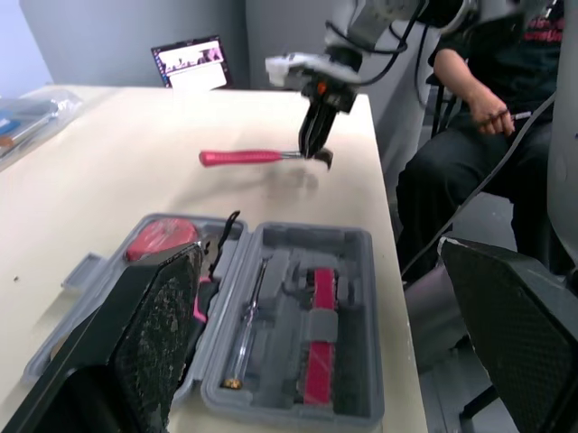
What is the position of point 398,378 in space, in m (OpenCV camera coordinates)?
(0.075, 0.113, 0.247)

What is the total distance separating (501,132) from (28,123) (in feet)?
3.274

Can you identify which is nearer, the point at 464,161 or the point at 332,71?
the point at 332,71

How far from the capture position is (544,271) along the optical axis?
71 mm

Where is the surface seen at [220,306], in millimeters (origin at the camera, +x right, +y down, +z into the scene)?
(-58, 73, 291)

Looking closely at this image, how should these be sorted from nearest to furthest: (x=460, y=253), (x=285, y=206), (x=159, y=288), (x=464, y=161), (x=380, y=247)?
1. (x=159, y=288)
2. (x=460, y=253)
3. (x=380, y=247)
4. (x=285, y=206)
5. (x=464, y=161)

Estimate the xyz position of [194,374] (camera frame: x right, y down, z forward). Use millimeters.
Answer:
(-67, 110, 246)

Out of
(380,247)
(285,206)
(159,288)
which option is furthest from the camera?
(285,206)

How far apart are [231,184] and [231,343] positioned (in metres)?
0.246

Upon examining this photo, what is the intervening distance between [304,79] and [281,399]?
0.313 metres

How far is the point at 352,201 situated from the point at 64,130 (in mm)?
549

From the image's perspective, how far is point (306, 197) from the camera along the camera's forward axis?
441 mm

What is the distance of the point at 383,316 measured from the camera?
0.290 metres

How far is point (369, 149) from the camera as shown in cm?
53.8

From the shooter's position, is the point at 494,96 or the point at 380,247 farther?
the point at 494,96

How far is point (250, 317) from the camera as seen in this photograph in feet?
0.955

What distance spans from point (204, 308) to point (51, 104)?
1.835 ft

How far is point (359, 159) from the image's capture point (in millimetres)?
513

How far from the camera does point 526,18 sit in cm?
31.2

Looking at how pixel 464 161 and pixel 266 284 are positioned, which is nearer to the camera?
pixel 266 284

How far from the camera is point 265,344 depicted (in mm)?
271

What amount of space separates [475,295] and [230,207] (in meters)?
0.362

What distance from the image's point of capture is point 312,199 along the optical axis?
1.425 ft
